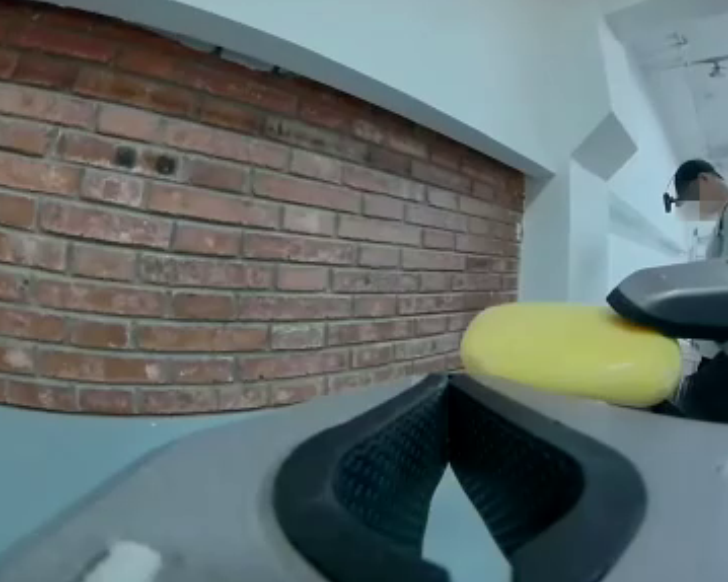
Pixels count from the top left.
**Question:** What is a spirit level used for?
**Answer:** It checks whether a surface is perfectly horizontal or vertical.

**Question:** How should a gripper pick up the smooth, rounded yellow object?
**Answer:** Gently but firmly, around its sides.

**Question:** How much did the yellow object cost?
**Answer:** The photo can't tell us.

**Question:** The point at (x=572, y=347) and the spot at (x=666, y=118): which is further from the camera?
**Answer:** The spot at (x=666, y=118).

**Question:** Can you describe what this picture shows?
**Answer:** A close view of a grey and black gripper near a smooth yellow object, with a brick wall and a person wearing a dark cap in the background.

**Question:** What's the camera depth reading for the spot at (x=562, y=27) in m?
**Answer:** 0.711 m.

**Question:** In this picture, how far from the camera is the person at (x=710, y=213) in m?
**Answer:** 0.686 m.

